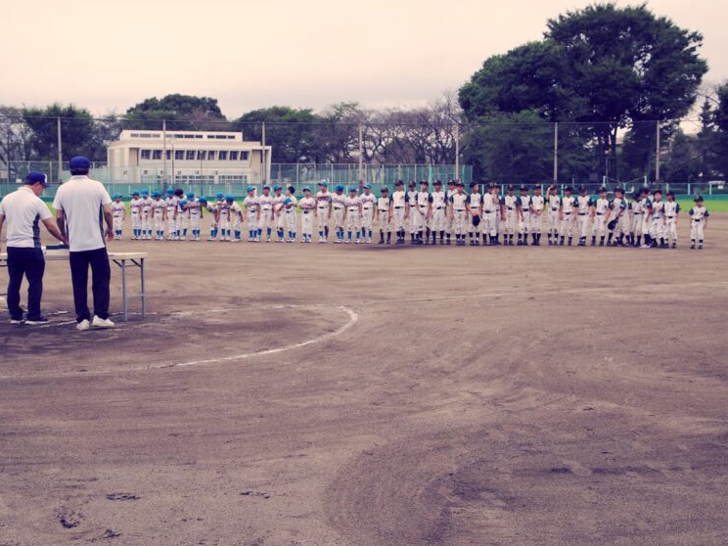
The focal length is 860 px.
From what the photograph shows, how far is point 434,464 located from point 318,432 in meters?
1.08

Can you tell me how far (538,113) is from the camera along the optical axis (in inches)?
2736

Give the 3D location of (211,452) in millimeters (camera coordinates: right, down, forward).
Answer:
(-1074, 1267, 6084)

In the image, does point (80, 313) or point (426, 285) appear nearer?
point (80, 313)

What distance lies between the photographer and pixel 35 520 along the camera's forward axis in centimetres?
491

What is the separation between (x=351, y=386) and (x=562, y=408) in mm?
1917

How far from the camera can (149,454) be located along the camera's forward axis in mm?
6040

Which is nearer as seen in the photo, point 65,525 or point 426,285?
point 65,525

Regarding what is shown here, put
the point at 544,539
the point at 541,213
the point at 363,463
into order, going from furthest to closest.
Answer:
the point at 541,213, the point at 363,463, the point at 544,539

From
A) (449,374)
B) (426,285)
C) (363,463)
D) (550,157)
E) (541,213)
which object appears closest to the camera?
(363,463)

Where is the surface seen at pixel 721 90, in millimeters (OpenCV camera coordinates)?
(27822, -14203, 66805)

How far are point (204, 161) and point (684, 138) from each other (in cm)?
3588

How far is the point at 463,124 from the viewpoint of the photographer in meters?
58.7

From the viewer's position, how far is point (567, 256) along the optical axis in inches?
863

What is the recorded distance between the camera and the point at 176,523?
192 inches

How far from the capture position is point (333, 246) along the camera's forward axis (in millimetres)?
26119

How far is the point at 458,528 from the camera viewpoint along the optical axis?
480 cm

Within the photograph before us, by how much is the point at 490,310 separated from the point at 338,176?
44.7 metres

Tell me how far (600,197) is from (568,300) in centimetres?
1423

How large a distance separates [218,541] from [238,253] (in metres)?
19.1

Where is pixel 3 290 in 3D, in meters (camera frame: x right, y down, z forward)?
(-6.65, 0.31, 15.77)

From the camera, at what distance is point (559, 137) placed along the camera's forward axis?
5813 cm

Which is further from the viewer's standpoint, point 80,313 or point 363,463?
point 80,313
